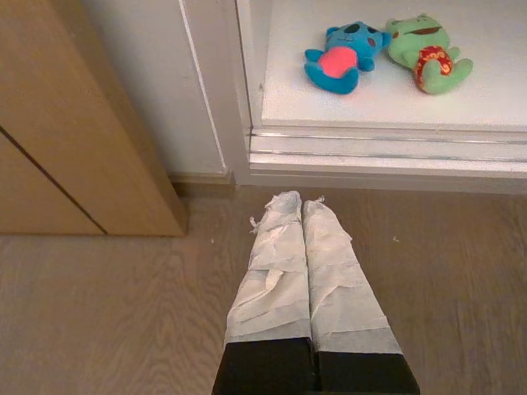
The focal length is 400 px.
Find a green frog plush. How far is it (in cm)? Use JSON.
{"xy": [420, 50], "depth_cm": 79.6}
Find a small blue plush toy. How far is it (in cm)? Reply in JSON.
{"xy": [355, 41], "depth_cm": 79.5}
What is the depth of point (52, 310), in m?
0.776
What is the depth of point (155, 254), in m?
0.811
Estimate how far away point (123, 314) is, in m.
0.761
